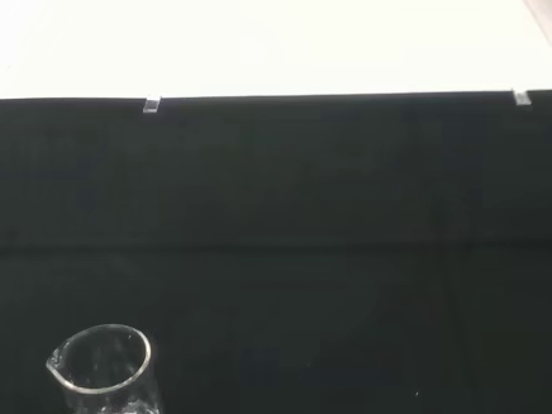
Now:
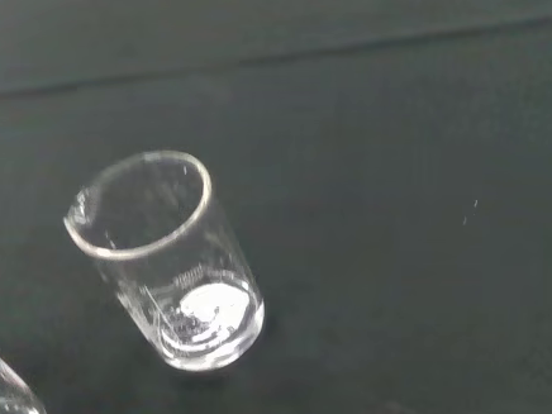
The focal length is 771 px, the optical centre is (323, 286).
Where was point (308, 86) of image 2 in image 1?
[192, 272]
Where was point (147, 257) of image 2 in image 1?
[106, 394]
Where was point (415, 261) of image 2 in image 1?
[268, 402]
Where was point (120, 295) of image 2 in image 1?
out of view
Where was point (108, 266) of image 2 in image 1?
[76, 397]
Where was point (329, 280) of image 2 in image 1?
[210, 412]
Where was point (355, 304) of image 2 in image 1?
out of view
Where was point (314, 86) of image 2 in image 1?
[197, 273]
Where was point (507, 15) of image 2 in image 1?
[329, 238]
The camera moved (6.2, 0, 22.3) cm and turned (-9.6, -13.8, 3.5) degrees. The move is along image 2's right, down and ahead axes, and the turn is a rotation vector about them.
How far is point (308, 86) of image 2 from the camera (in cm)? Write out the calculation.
In image 1: (192, 272)
Lens distortion: small
Corrected for the turn = (192, 272) rotated by (9.6, 13.8, -3.5) degrees = (374, 144)
Parallax in x = 374 - 308 = 66 px
Pixels from centre = 374 - 323 = 51 px
Depth = (focal length * move right - pixels from centre * move ahead) / parallax = (771 * 6.2 - 51 * 22.3) / 66 = (4780.2 - 1137.3) / 66 = 3642.9 / 66 = 55.2 cm
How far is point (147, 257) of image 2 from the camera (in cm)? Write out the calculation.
In image 1: (106, 394)
Lens distortion: small
Corrected for the turn = (106, 394) rotated by (9.6, 13.8, -3.5) degrees = (301, 269)
Parallax in x = 301 - 147 = 154 px
Pixels from centre = 301 - 323 = -22 px
Depth = (focal length * move right - pixels from centre * move ahead) / parallax = (771 * 6.2 - (-22) * 22.3) / 154 = (4780.2 - (-490.6)) / 154 = 5270.8 / 154 = 34.2 cm
